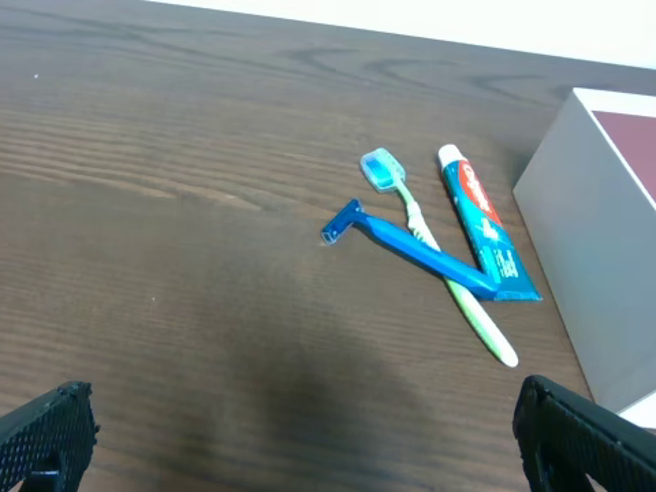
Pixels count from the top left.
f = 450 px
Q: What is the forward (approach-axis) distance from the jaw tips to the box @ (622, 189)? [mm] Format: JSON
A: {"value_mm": 155}
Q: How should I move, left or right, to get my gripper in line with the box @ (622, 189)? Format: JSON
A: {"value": "right"}
